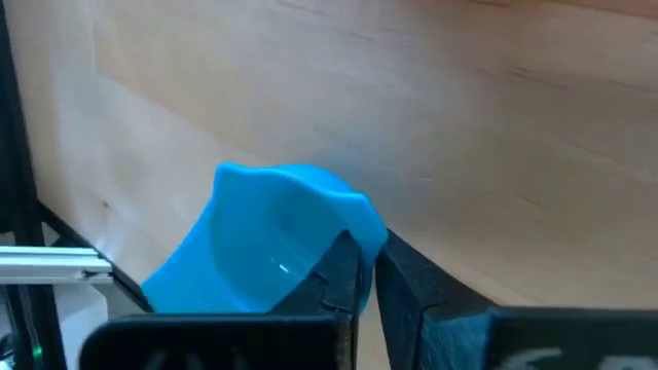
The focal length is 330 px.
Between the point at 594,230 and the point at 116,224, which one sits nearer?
the point at 594,230

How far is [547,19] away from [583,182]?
1.72 inches

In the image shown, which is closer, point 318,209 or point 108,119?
point 318,209

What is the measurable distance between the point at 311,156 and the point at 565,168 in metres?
0.084

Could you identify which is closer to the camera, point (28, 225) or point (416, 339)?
point (416, 339)

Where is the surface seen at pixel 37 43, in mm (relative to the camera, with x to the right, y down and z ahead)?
(-194, -93, 215)

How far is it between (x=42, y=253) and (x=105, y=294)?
5.6 cm

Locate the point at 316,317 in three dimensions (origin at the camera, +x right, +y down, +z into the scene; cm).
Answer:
(-0.2, 1.4, 3.5)

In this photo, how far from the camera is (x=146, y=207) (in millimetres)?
204

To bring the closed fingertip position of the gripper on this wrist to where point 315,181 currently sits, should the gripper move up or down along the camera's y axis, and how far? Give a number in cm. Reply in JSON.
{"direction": "up", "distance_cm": 2.0}

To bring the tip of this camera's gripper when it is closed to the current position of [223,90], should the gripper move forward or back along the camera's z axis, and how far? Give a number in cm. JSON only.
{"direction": "forward", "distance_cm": 3.6}

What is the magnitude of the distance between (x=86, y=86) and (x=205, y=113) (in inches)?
4.10

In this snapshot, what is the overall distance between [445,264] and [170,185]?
15.0cm

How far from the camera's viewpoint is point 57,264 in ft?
0.805

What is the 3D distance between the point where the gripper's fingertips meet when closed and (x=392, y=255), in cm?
2.6

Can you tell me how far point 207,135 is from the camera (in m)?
0.158

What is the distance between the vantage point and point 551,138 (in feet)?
0.295

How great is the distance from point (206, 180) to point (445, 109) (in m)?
0.121

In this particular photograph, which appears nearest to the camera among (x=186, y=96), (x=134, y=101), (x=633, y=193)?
(x=633, y=193)

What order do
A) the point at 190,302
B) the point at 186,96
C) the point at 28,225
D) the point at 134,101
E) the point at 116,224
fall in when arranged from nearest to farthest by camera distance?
1. the point at 190,302
2. the point at 186,96
3. the point at 134,101
4. the point at 116,224
5. the point at 28,225

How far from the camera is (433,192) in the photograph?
0.111 metres

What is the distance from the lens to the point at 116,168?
209mm

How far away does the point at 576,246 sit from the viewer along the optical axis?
0.094m

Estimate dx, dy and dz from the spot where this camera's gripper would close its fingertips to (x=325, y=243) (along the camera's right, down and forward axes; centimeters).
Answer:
(-1.4, 0.1, 0.3)

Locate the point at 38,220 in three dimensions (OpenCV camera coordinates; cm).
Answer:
(-26.5, 3.1, 29.5)

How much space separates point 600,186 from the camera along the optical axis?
3.45 inches

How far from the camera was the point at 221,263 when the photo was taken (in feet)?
0.399
